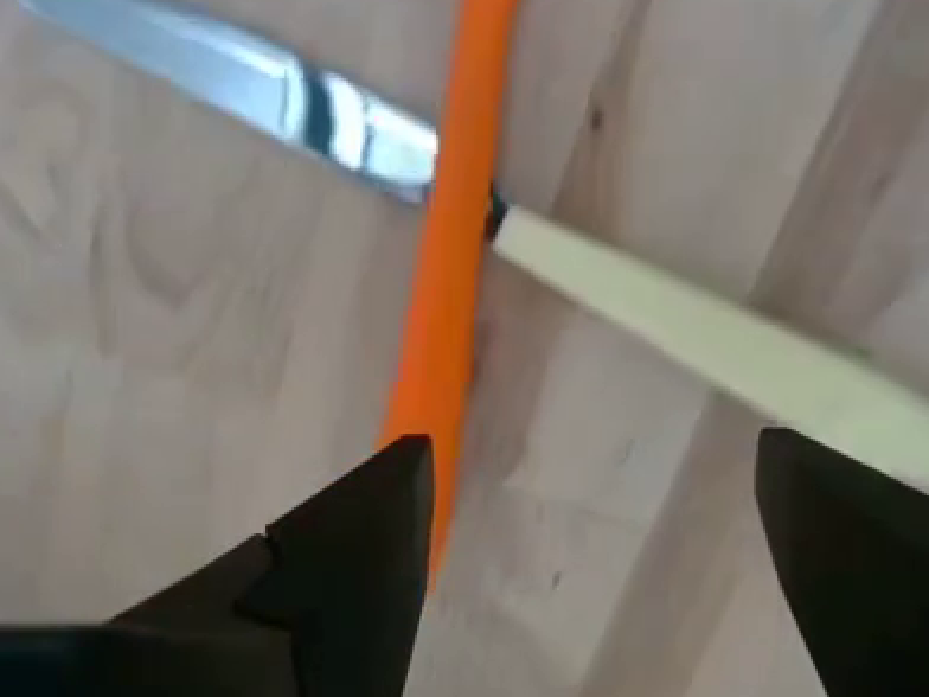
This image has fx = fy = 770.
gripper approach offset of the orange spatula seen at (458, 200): 6 cm
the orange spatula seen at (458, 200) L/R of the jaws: left
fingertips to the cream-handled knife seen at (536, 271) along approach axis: 6 cm
